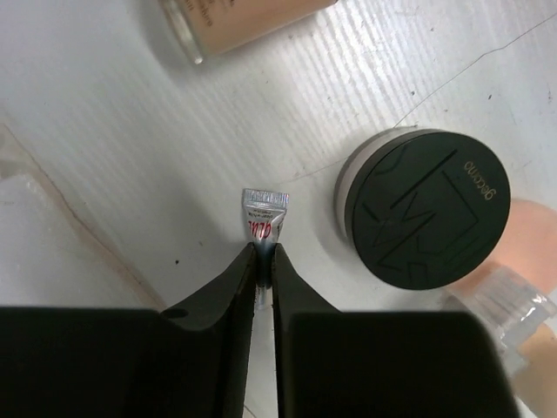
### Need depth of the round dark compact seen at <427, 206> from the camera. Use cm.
12.3

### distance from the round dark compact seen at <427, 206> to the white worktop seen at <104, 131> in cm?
12.4

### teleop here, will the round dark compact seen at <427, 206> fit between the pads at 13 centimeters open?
yes

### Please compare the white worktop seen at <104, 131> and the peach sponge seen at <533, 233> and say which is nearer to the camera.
white worktop

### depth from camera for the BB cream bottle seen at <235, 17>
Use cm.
10.0

